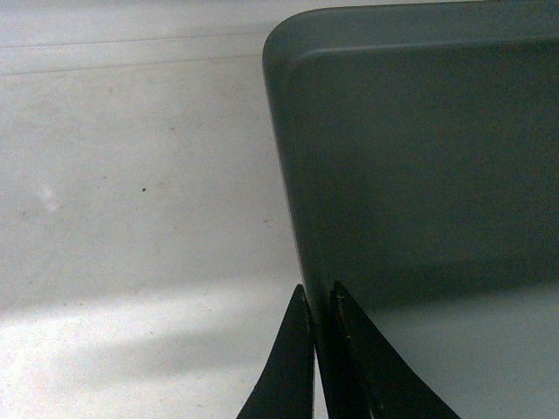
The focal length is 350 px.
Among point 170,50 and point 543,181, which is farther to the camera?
point 170,50

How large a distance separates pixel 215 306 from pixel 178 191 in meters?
0.09

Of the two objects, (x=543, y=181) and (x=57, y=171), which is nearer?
(x=543, y=181)

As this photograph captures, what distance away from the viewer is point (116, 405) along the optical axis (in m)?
0.17

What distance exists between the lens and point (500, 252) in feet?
0.38

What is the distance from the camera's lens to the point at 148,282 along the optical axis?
8.07 inches

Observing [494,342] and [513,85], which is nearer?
[494,342]

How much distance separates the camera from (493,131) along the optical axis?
0.14 metres

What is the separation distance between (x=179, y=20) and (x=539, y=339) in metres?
0.31

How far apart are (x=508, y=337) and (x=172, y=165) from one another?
0.727ft

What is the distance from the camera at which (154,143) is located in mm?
264

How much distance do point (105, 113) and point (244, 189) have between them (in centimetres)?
13.7

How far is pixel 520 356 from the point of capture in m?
0.10

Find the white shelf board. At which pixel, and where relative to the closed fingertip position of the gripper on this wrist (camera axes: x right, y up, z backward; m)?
(131, 175), offset (-0.116, 0.051, -0.147)

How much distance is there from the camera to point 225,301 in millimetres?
199

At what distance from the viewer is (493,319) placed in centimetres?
10.4

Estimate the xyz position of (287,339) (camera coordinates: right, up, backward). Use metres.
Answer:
(0.001, -0.027, -0.076)

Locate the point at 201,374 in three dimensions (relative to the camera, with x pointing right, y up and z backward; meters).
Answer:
(-0.042, -0.082, -0.178)
